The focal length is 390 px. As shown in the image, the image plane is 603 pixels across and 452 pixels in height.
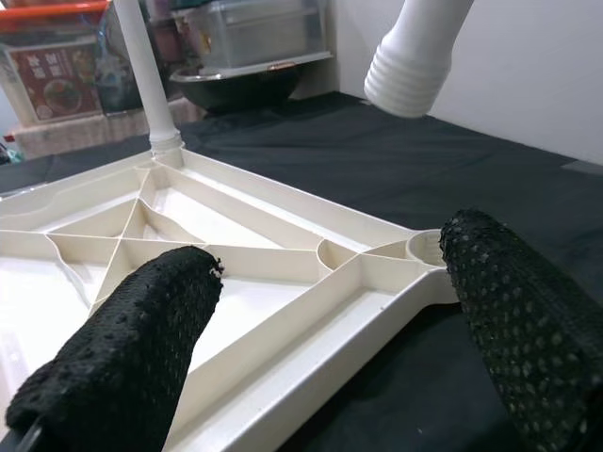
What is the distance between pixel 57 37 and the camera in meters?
1.009

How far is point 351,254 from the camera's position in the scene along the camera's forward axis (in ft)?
0.994

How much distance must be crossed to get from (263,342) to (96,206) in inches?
14.56

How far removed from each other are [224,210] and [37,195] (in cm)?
27.5

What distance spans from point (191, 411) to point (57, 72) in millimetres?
1140

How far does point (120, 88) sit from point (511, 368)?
4.072ft

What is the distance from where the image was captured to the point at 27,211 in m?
0.489

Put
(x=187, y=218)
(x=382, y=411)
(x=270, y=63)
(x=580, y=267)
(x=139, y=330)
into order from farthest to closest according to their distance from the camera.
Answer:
(x=270, y=63) → (x=187, y=218) → (x=580, y=267) → (x=382, y=411) → (x=139, y=330)

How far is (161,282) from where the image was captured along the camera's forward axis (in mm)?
75

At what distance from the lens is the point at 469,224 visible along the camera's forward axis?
0.091m

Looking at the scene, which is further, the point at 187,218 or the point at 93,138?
the point at 93,138

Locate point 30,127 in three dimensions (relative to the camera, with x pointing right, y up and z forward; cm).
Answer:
(-75.0, 26.7, 105.1)

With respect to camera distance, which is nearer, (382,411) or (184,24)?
(382,411)

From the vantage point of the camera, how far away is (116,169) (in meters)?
0.584

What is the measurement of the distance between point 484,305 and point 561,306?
0.017m

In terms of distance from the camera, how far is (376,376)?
23.6 cm

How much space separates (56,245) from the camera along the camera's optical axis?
15.36 inches

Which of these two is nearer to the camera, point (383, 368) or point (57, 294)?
point (383, 368)

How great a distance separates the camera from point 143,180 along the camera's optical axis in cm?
55.2

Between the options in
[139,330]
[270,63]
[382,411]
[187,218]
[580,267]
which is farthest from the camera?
[270,63]

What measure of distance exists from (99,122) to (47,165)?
404mm

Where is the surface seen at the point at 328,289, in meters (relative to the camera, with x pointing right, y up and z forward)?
(0.018, -0.047, 0.275)

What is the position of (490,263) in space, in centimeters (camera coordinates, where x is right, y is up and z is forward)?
(3.7, -0.8, 7.6)
